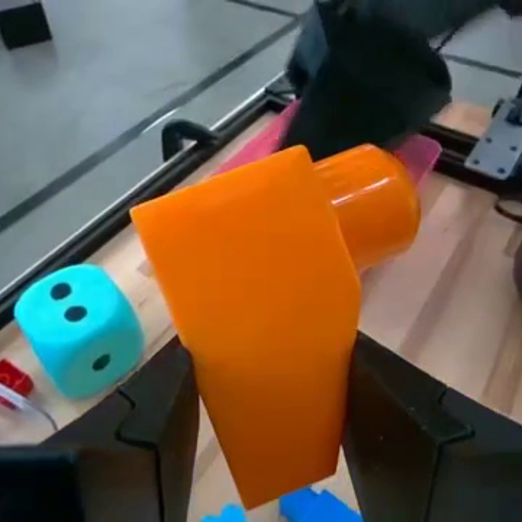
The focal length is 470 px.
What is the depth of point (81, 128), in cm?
229.8
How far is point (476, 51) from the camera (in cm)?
261.0
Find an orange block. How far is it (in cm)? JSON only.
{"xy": [264, 311], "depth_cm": 9.2}
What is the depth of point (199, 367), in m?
0.09
